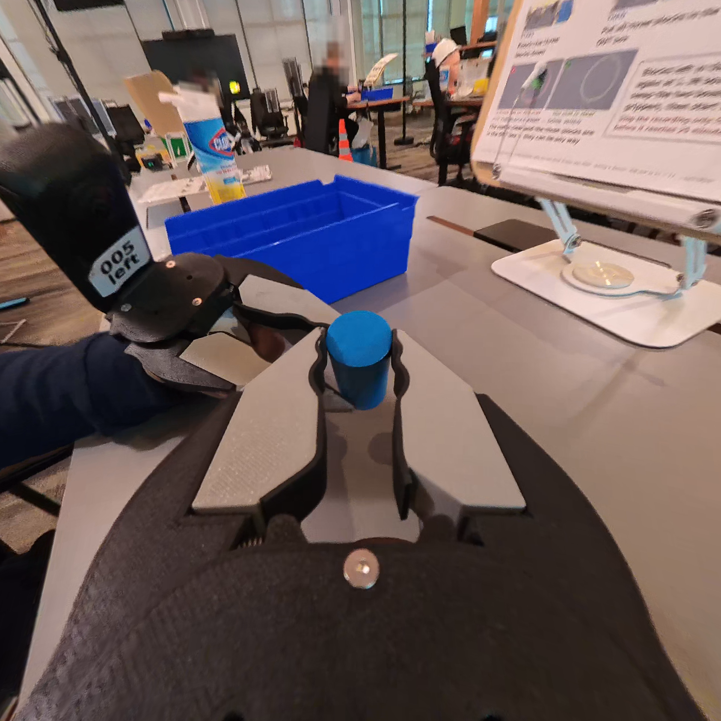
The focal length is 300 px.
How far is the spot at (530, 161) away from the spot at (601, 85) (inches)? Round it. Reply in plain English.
From the spot at (530, 161) to the spot at (601, 85) it is 3 inches.
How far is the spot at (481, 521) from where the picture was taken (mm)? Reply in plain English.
The camera sees the spot at (481, 521) at a depth of 60 millimeters.
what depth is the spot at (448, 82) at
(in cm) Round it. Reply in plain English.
From where the picture was taken, the spot at (448, 82) is about 273 centimeters away.
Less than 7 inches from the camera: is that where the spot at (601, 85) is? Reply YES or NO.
NO
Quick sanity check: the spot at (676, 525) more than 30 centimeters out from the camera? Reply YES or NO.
NO
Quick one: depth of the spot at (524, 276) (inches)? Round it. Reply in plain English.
The spot at (524, 276) is at a depth of 16 inches.
